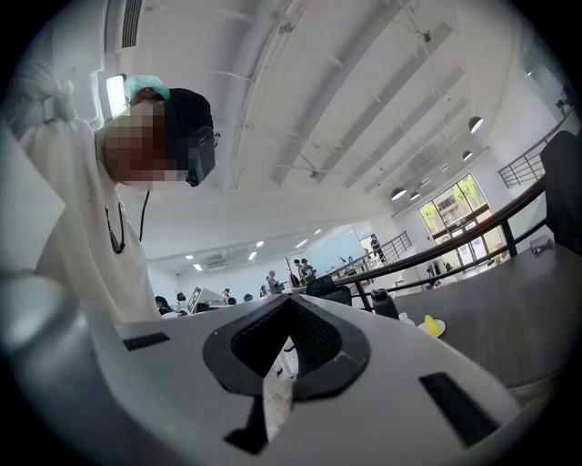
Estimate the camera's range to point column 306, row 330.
Close to 8.5 centimetres.

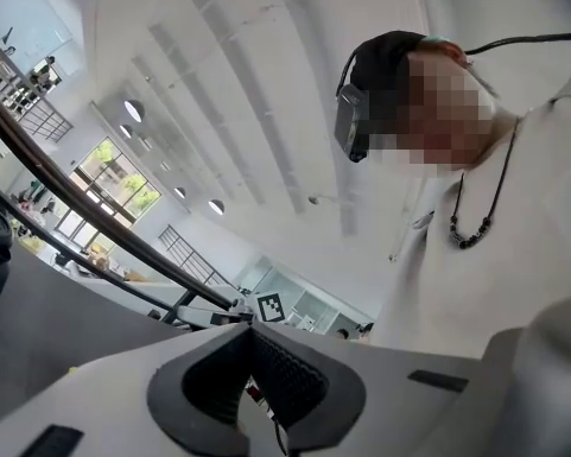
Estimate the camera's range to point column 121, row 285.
Close to 58.0 centimetres.

